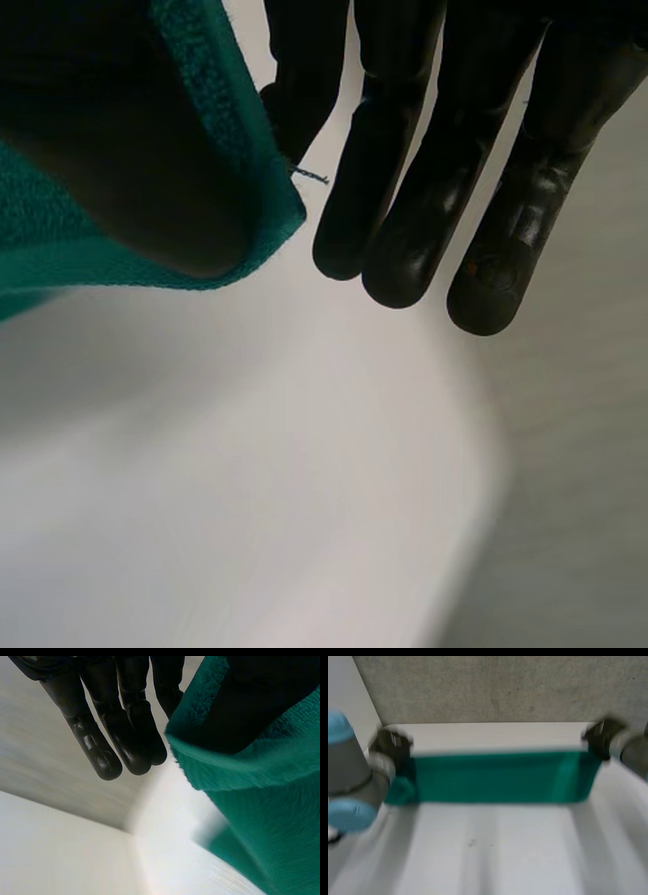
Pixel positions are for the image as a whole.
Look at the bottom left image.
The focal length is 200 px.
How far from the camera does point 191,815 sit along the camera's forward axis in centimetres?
41.1

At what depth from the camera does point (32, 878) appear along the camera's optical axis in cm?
37.6

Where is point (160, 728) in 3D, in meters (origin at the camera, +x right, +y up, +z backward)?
(-0.001, 0.160, -0.647)

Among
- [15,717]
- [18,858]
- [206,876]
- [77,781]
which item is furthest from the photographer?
[77,781]

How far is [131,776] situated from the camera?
0.67m

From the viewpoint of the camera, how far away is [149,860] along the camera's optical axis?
48.8 cm

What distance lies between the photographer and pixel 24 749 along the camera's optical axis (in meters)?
0.55

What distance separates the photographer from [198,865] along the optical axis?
0.33m

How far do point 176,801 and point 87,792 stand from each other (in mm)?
315

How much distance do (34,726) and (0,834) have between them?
29.3 cm

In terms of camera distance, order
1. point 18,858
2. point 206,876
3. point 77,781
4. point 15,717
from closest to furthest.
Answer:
point 206,876 → point 18,858 → point 15,717 → point 77,781

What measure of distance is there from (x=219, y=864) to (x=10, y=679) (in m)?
0.64

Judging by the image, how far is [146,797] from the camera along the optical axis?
676 millimetres

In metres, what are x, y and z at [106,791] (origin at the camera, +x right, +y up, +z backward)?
(-0.181, -0.049, -0.656)

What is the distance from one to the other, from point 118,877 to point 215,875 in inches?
10.75

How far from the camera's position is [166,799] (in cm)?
54.2

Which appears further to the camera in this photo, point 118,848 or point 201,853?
point 118,848

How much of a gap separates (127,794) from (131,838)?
0.486ft

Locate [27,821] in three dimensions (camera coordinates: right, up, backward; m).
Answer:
(-0.345, -0.114, -0.504)

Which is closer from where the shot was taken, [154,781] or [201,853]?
[201,853]

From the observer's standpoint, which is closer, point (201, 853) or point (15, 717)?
point (201, 853)

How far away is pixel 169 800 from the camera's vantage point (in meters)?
0.52

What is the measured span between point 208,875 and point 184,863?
0.07m
